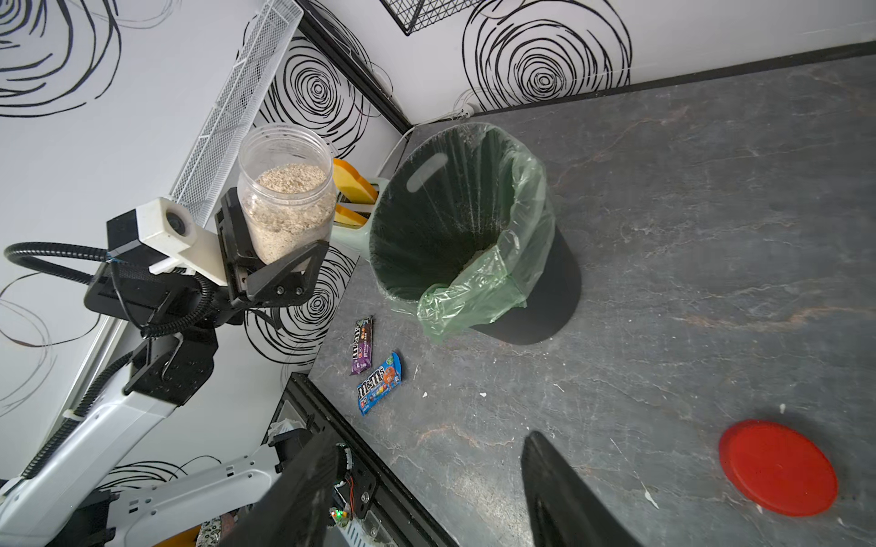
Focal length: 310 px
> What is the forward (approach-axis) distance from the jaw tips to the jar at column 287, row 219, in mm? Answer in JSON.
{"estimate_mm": 180}
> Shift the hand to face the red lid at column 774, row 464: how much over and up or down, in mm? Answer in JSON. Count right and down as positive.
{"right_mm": 301, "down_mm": 172}
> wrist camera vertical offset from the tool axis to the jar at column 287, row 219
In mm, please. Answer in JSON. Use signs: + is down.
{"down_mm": -12}
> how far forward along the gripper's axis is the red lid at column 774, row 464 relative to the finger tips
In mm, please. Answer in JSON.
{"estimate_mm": 110}
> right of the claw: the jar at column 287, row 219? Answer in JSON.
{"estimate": false}
